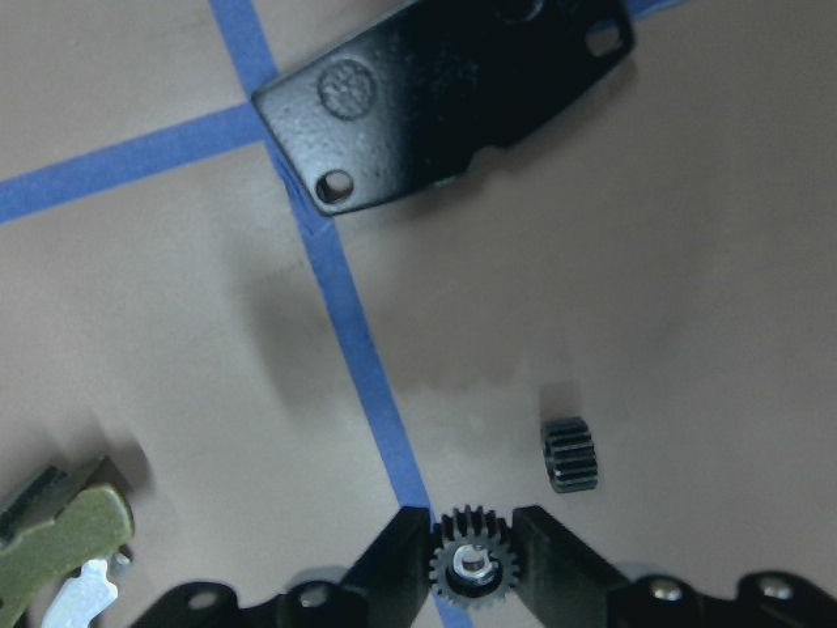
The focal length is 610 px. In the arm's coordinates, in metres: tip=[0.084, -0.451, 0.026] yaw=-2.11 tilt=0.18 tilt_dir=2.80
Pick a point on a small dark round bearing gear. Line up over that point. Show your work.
Small dark round bearing gear: pixel (568, 441)
Spot straight below the gripper: (469, 533)
Offset right in the image ≈ 0.031 m
Offset up in the image ≈ 0.014 m
Image right, in the arm's axes = (cos(yaw), sin(yaw)) = (cos(-2.11), sin(-2.11)) = (-0.513, -0.858)
Image up, in the arm's axes = (-sin(yaw), cos(yaw)) = (0.858, -0.513)
Move = offset right × image right + offset up × image up = 0.031 × (-0.513, -0.858) + 0.014 × (0.858, -0.513) = (-0.004, -0.034) m
New position = tip + move = (0.084, -0.451) + (-0.004, -0.034) = (0.080, -0.485) m
Length of the move = √((-0.004)² + (-0.034)²) = 0.034 m
Lined up before moving (within 0.02 m)? 0.034 ≥ 0.02, so no
